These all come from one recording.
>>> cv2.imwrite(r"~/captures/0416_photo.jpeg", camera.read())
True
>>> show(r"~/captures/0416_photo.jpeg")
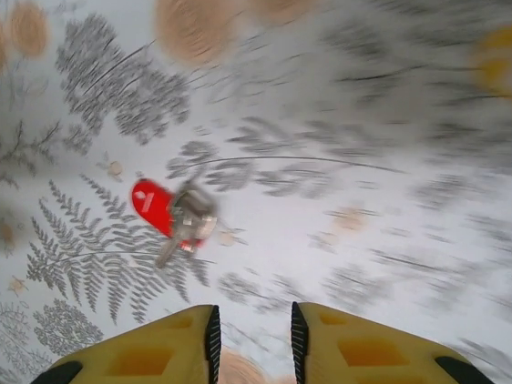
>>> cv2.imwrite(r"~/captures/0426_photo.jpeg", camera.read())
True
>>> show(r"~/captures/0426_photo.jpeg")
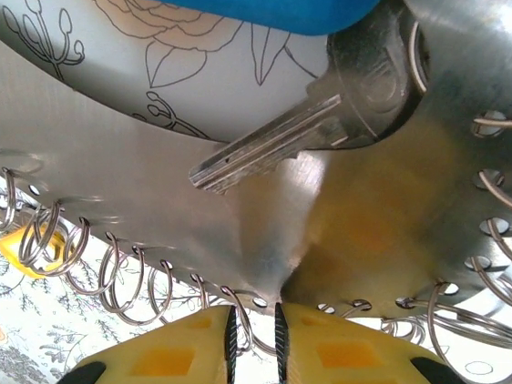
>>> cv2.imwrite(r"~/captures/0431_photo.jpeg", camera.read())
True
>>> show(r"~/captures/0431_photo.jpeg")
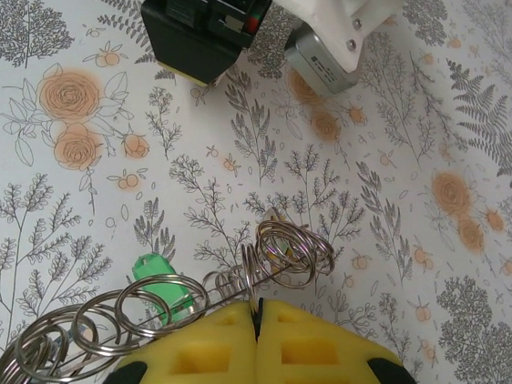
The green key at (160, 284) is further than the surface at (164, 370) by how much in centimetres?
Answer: 16.9 cm, approximately.
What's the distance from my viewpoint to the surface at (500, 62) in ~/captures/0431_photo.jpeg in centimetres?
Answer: Depth: 43.0 cm.
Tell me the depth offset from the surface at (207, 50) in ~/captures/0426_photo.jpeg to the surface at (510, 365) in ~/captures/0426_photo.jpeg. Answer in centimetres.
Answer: 2.1 cm farther.
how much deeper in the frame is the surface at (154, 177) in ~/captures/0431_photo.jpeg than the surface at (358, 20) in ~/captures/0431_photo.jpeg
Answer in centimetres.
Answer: It's 5.2 cm farther away.
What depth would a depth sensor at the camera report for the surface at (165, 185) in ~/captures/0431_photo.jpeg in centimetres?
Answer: Roughly 25.3 cm from the viewpoint.
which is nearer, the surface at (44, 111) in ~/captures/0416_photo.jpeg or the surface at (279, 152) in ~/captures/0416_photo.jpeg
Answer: The surface at (279, 152) in ~/captures/0416_photo.jpeg.
